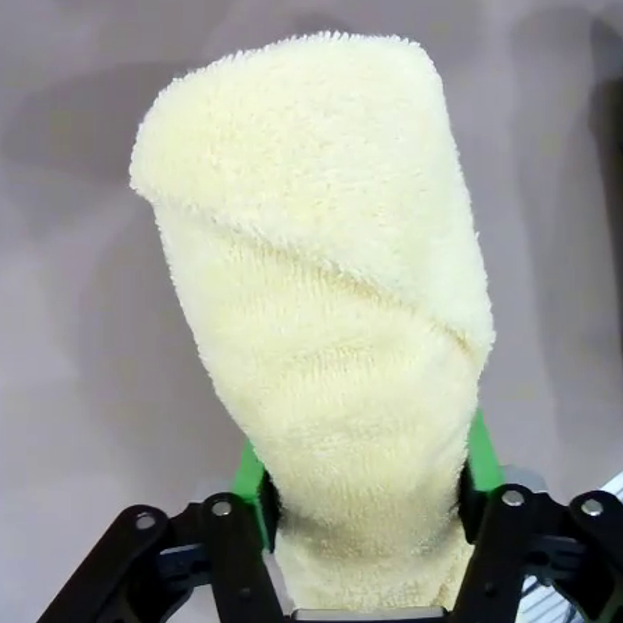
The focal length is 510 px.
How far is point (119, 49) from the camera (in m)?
0.134
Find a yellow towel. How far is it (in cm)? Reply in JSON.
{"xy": [297, 172], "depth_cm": 8.4}
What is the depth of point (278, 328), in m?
0.094
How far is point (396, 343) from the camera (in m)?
0.095
